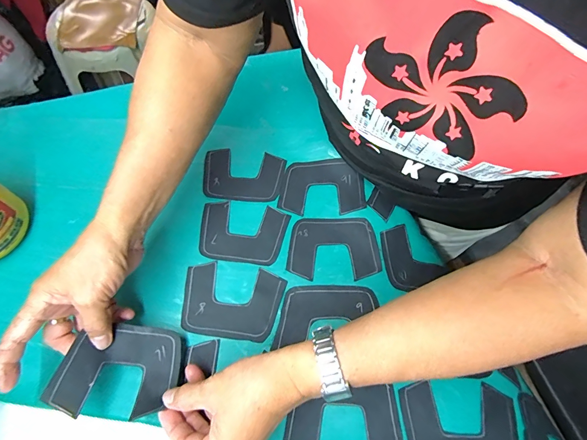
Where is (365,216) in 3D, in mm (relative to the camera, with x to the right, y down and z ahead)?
(88, -4, 415)

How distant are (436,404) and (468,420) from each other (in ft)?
0.093

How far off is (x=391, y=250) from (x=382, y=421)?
17.6 cm

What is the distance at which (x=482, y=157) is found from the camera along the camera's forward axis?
20.5cm

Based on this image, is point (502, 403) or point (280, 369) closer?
point (280, 369)

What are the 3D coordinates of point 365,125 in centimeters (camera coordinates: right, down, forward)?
(5.5, -7.2, 25.8)

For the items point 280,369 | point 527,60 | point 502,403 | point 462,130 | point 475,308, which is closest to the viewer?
point 527,60

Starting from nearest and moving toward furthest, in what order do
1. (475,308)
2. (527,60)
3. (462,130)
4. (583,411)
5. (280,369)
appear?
(527,60) < (462,130) < (475,308) < (280,369) < (583,411)

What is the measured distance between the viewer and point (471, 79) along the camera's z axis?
0.606 feet

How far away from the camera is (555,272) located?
0.735 feet

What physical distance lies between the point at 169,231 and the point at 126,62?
2.274 feet

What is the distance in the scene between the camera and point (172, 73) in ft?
0.984

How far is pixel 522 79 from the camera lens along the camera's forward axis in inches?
6.57

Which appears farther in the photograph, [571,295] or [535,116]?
[571,295]

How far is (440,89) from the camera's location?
0.197 m

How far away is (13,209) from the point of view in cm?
37.7

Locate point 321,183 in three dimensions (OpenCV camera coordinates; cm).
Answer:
(3.7, -4.7, 44.2)

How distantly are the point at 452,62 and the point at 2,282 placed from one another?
1.547 ft

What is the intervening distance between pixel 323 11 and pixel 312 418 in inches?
12.88

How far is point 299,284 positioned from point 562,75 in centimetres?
28.6

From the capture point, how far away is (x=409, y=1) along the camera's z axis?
171 mm

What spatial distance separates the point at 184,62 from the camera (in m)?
0.305
